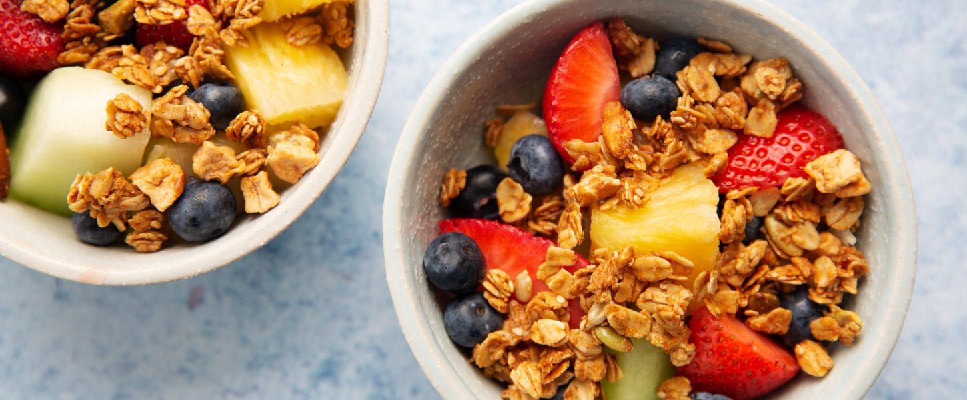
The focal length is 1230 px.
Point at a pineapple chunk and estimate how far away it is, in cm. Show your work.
Position in the image: (666, 221)
Endpoints: (591, 234), (715, 214)
Apparent size = √((715 - 591)² + (234 - 214)²) = 126 px
Actual size ≈ 2.6 cm
Distance from the camera = focal length × actual size / apparent size = 1230 × 2.6 / 126 = 25.4 cm
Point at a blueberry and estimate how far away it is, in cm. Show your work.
Position in the image: (202, 211)
Endpoints: (171, 229), (232, 193)
Apparent size = √((232 - 171)² + (229 - 193)²) = 71 px
Actual size ≈ 1.5 cm
Distance from the camera = focal length × actual size / apparent size = 1230 × 1.5 / 71 = 26.0 cm
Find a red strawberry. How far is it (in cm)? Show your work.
Position in the image: (511, 251)
Endpoints: (444, 221), (583, 311)
Apparent size = √((583 - 444)² + (311 - 221)²) = 166 px
Actual size ≈ 3.5 cm
Distance from the camera = focal length × actual size / apparent size = 1230 × 3.5 / 166 = 25.9 cm
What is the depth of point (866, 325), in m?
0.25
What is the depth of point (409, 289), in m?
0.25
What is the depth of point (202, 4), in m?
0.26
